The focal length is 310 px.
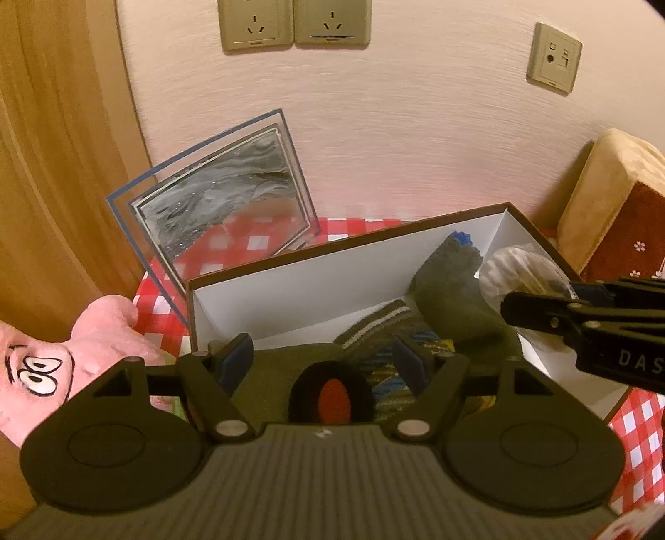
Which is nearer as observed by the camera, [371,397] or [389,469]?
[389,469]

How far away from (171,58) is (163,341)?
344 mm

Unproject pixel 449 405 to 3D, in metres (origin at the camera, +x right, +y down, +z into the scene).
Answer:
(0.032, 0.035, 0.067)

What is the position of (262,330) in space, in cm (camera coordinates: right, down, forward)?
(-6.1, 6.6, 30.5)

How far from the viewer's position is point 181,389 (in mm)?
86

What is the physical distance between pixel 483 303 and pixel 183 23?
1.542ft

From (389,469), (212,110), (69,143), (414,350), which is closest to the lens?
(389,469)

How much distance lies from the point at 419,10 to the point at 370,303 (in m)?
0.344

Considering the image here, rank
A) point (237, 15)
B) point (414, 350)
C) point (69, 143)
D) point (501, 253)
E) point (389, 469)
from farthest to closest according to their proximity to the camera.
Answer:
point (237, 15) → point (69, 143) → point (501, 253) → point (414, 350) → point (389, 469)

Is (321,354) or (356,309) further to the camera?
(356,309)

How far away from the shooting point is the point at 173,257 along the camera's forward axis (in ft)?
0.900

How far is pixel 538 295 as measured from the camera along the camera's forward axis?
0.128 meters

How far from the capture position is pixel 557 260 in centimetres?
25.3

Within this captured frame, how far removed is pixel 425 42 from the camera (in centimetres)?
27.7

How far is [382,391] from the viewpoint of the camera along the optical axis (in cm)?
23.5

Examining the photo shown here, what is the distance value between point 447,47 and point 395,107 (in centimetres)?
10.6

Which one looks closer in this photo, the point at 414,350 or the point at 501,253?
the point at 414,350

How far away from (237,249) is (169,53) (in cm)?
26.7

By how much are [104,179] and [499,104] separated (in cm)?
50.4

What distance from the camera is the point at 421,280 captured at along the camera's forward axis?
12.62 inches

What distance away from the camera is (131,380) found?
73mm

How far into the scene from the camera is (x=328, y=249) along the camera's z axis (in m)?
0.259

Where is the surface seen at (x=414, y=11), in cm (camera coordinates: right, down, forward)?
(10.3, -28.4, 25.1)
